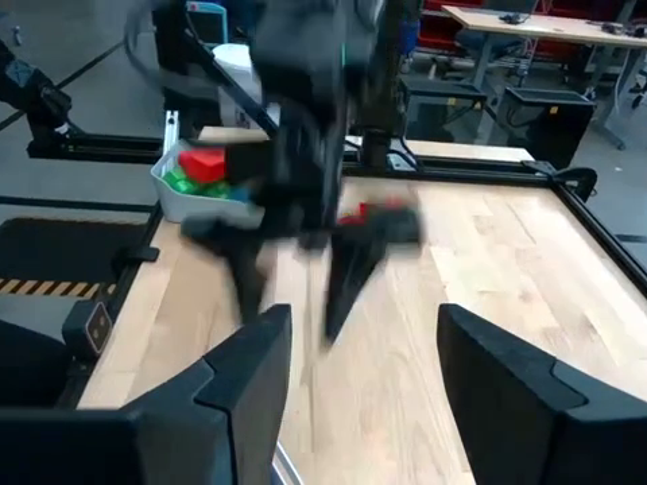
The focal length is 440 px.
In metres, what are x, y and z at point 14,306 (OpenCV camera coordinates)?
(-1.131, 0.234, 1.578)

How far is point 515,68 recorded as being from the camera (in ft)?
11.80

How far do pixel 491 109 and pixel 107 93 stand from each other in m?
2.74

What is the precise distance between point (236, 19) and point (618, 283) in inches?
101.28

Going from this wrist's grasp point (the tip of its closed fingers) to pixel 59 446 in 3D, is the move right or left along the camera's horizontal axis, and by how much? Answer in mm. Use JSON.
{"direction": "left", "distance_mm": 33}

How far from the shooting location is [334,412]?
1.450 feet

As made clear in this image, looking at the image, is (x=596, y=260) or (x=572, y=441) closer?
(x=572, y=441)

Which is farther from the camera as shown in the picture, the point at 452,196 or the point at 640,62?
the point at 640,62

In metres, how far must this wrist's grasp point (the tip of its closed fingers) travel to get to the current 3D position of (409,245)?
0.20

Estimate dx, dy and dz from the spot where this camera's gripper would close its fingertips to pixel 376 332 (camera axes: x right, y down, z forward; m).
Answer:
(0.054, 0.090, 0.424)

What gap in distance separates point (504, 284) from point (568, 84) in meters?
3.98

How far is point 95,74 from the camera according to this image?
11.609 ft

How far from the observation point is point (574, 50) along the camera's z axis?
3.90 m

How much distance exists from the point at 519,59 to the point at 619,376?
371.5 cm

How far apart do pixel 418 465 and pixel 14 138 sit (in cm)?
315.7

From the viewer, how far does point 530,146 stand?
8.405ft

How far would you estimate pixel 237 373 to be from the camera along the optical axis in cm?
7.0

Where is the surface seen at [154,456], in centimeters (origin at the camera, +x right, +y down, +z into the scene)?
(-1.6, 2.0, 4.0)

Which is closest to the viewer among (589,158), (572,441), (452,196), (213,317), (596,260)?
(572,441)

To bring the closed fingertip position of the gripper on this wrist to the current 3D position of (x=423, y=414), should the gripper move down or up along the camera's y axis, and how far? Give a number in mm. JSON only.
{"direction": "down", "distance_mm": 158}

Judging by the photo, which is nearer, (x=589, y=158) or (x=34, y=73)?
(x=34, y=73)

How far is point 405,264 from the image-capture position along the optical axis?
0.64 meters

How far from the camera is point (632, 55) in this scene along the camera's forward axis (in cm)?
336.0

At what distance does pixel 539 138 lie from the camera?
8.304ft

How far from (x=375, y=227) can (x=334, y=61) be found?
11.3cm

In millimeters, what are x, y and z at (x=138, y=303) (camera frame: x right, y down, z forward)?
(-228, 76, 536)

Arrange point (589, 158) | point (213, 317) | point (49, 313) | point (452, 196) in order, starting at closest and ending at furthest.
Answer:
point (213, 317) < point (452, 196) < point (49, 313) < point (589, 158)
